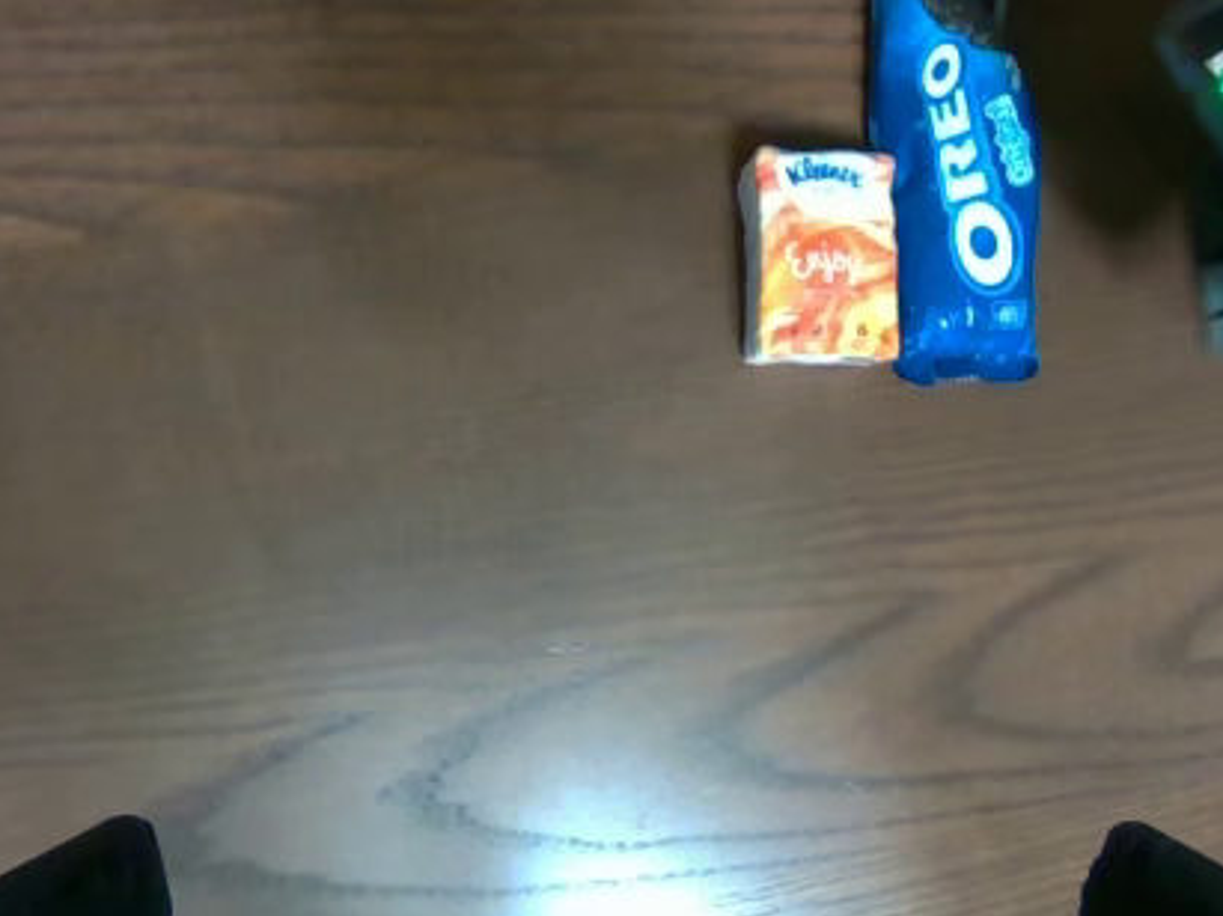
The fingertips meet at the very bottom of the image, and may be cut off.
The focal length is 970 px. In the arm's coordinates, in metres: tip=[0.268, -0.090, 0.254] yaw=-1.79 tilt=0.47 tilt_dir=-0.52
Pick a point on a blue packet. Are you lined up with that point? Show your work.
Blue packet: at (953, 126)
Going straight down, the gripper lands at: (507, 615)
Error right in the image ≈ 0.153 m
Error up in the image ≈ 0.176 m
Image right, in the arm's axes = (cos(yaw), sin(yaw)) = (cos(-1.79), sin(-1.79)) = (-0.217, -0.976)
Image up, in the arm's axes = (-sin(yaw), cos(yaw)) = (0.976, -0.217)
Move = error right × image right + error up × image up = 0.153 × (-0.217, -0.976) + 0.176 × (0.976, -0.217) = (0.139, -0.188) m
Goal = tip + move = (0.268, -0.090) + (0.139, -0.188) = (0.407, -0.278) m
Length of the move = √(0.139² + (-0.188)²) = 0.234 m
Lined up (within 0.02 m)? 0.234 ≥ 0.02, so no
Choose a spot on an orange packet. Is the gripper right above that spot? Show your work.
Orange packet: at (813, 194)
Going straight down, the gripper lands at: (507, 615)
Error right in the image ≈ 0.104 m
Error up in the image ≈ 0.150 m
Image right, in the arm's axes = (cos(yaw), sin(yaw)) = (cos(-1.79), sin(-1.79)) = (-0.217, -0.976)
Image up, in the arm's axes = (-sin(yaw), cos(yaw)) = (0.976, -0.217)
Move = error right × image right + error up × image up = 0.104 × (-0.217, -0.976) + 0.150 × (0.976, -0.217) = (0.124, -0.134) m
Goal = tip + move = (0.268, -0.090) + (0.124, -0.134) = (0.392, -0.224) m
Length of the move = √(0.124² + (-0.134)²) = 0.183 m
Lined up (within 0.02 m)? 0.183 ≥ 0.02, so no
